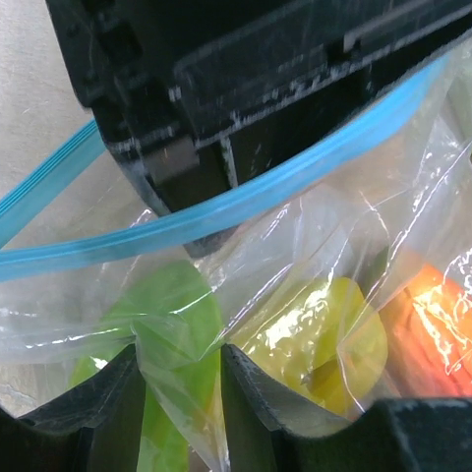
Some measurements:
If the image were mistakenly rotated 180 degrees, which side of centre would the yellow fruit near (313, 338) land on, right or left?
Left
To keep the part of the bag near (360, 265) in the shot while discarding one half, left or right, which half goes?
Left
